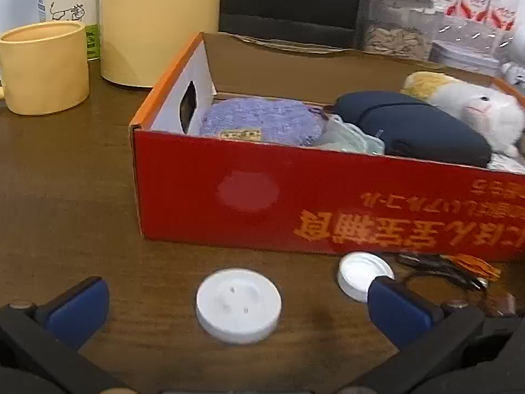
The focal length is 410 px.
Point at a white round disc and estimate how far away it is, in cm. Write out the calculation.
Pixel: (239, 306)
Edges: (195, 306), (282, 306)
Size in pixels = 282 - 195 = 87 px
Real size ~ 4.1 cm
Depth = focal length * real size / size in pixels = 410 * 4.1 / 87 = 19.3 cm
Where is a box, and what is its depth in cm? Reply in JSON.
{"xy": [296, 207], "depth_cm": 21.0}
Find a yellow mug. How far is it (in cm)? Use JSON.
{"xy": [45, 74], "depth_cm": 34.9}
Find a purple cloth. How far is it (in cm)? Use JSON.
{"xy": [264, 120], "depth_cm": 32.3}
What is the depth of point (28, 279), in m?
0.197
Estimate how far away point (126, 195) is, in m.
0.268
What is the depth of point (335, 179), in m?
0.198
